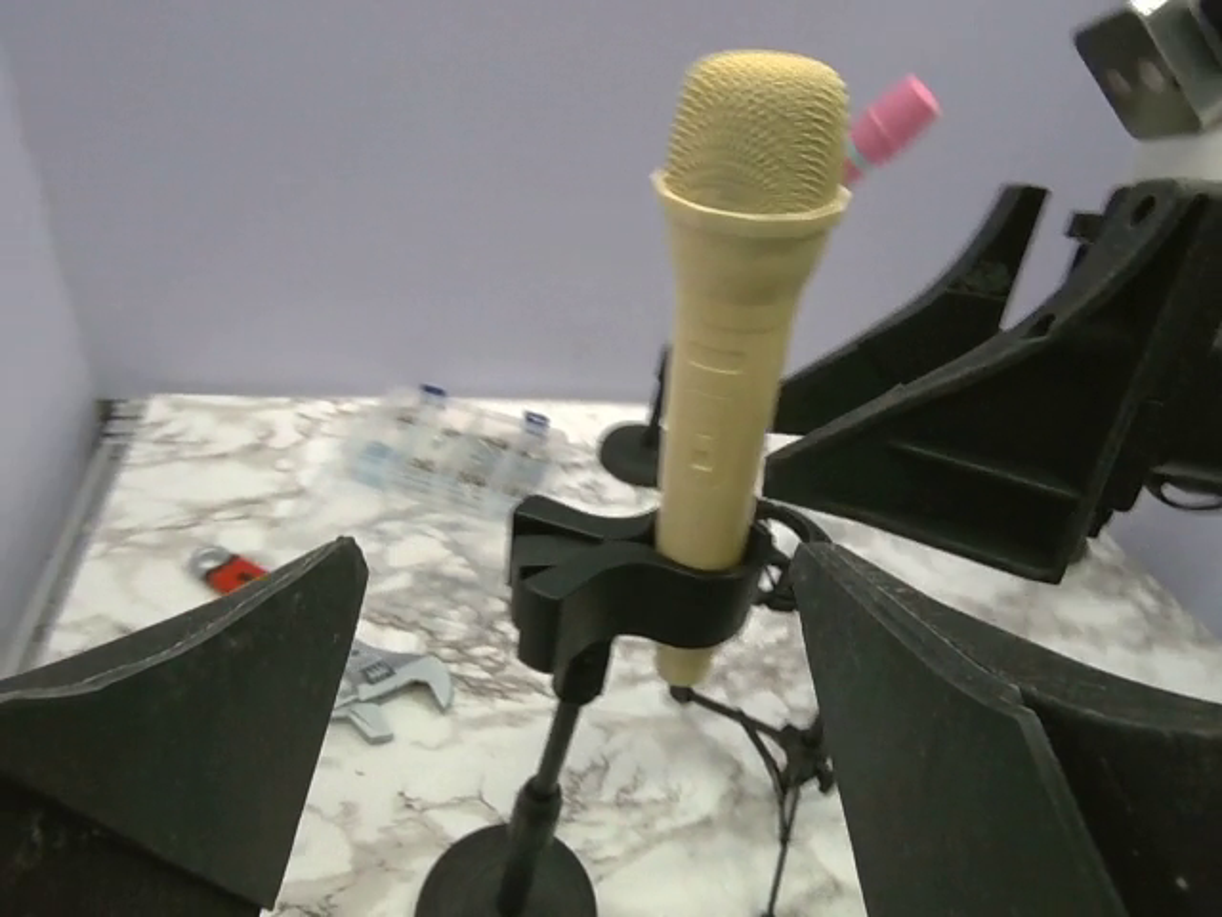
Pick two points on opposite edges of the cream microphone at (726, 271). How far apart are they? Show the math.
Actual size ≈ 13.3 cm
Opposite edges: (661, 490), (791, 54)
Size in pixels = √((791 − 661)² + (490 − 54)²) = 455 px
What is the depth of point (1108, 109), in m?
0.873
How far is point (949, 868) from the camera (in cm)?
8.3
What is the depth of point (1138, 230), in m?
0.174
